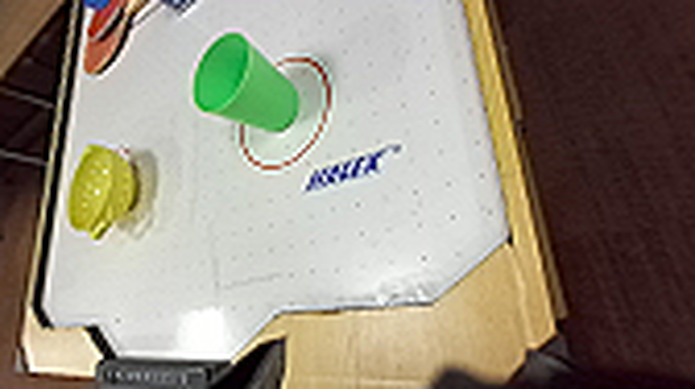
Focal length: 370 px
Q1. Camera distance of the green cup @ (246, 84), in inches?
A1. approximately 12.4 inches

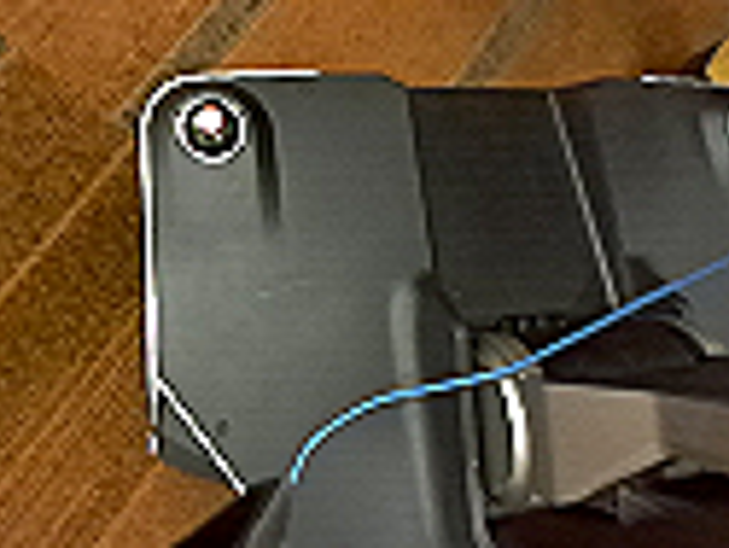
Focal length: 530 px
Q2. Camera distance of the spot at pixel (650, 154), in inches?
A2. approximately 20.8 inches

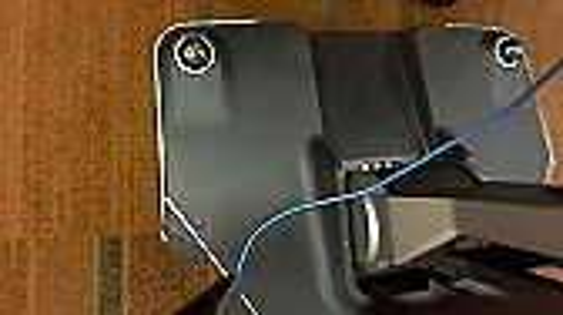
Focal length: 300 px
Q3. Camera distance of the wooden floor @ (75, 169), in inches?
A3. approximately 25.2 inches

